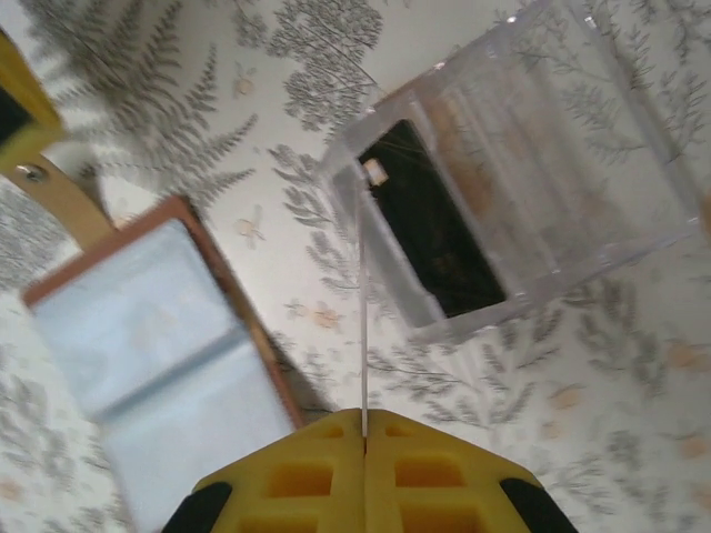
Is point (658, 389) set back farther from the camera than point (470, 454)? yes
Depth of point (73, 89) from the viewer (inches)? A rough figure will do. around 9 inches
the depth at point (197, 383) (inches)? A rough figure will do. around 9 inches
